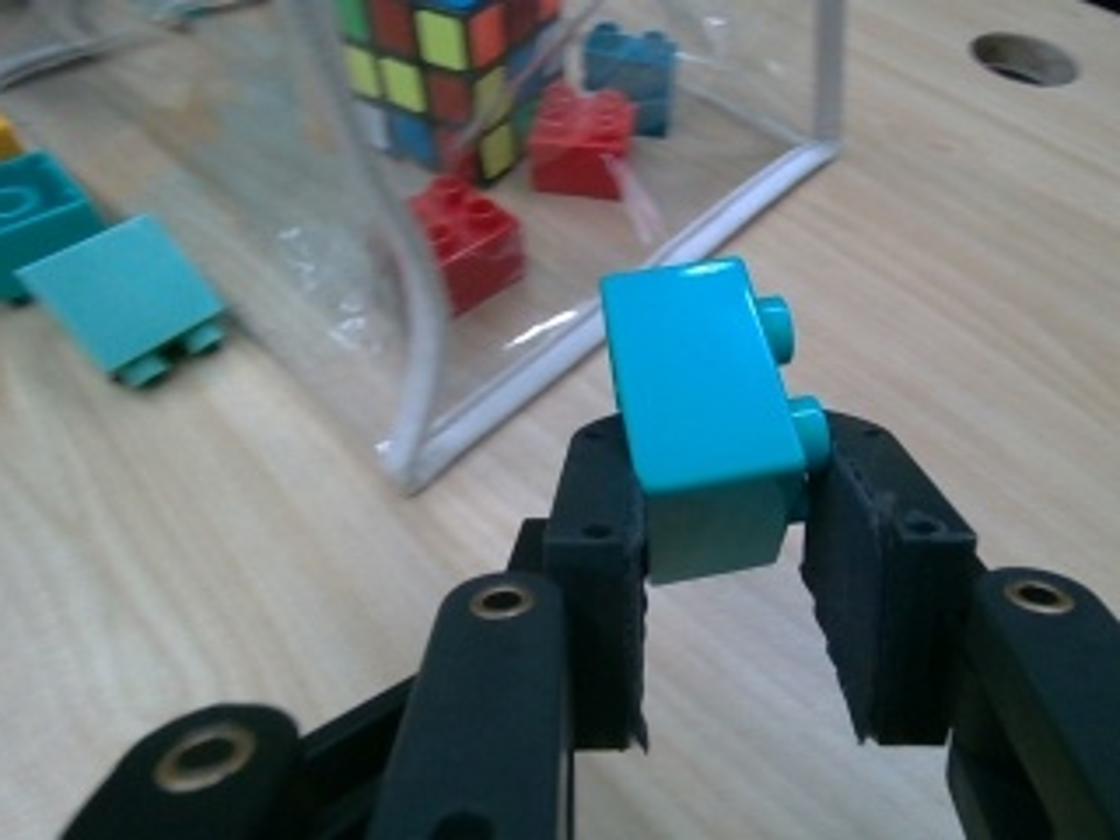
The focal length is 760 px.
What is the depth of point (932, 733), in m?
0.078
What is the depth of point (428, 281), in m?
0.147
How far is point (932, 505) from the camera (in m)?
0.077
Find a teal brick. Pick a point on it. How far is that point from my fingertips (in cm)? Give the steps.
Where the fingertips would meet: pixel (724, 479), depth ≈ 11.2 cm
Teal brick: pixel (705, 411), depth ≈ 8.8 cm
Ahead = object depth - fingertip depth = 8.8 - 11.2 = -2.4 cm
Right of the fingertips ≈ -0.4 cm
Down from the fingertips ≈ -1.0 cm
Total distance = sqrt(ahead^2 + right^2 + down^2) = sqrt((-2.4)^2 + (-0.4)^2 + (-1.0)^2) = 2.6 cm
